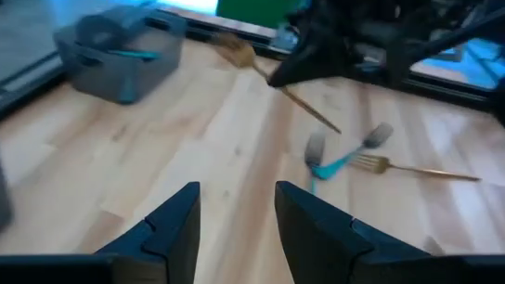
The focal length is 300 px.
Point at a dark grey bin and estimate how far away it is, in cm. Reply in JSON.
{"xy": [118, 78], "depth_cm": 42.1}
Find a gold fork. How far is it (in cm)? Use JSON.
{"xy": [376, 163], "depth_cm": 40.8}
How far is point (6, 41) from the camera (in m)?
2.299
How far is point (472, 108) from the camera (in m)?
0.571
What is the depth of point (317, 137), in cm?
44.0
